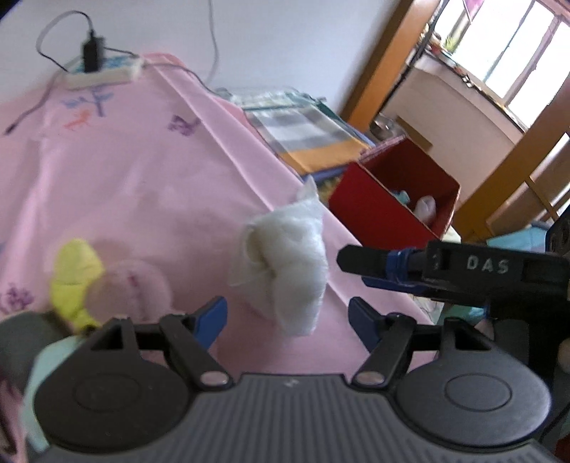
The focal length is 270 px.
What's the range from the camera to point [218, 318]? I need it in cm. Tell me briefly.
Roughly 12.2cm from the viewpoint.
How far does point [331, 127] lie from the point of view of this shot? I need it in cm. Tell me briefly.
I'd estimate 63.1cm.
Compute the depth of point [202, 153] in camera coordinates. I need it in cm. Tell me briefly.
The depth is 30.9cm.
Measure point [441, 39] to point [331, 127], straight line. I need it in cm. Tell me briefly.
My estimate is 143.6cm.
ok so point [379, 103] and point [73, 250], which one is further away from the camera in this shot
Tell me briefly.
Point [379, 103] is deeper.
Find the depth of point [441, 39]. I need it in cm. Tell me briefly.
Looks like 116.9cm.
